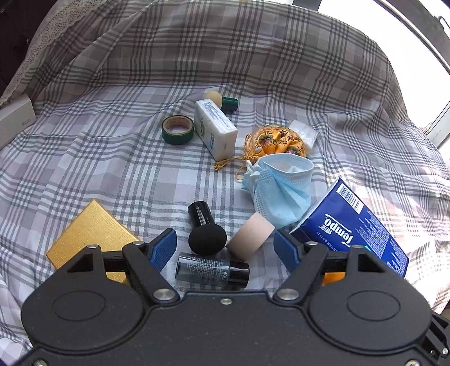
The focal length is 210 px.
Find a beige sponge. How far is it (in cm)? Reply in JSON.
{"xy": [250, 236], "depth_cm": 18.7}
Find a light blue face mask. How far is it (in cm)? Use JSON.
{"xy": [281, 189], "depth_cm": 22.5}
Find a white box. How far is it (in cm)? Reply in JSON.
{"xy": [215, 128], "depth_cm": 25.2}
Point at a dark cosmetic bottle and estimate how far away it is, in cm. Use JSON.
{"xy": [214, 270], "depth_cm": 18.0}
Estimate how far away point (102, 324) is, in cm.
4.2
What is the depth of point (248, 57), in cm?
34.4
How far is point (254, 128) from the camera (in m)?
0.329
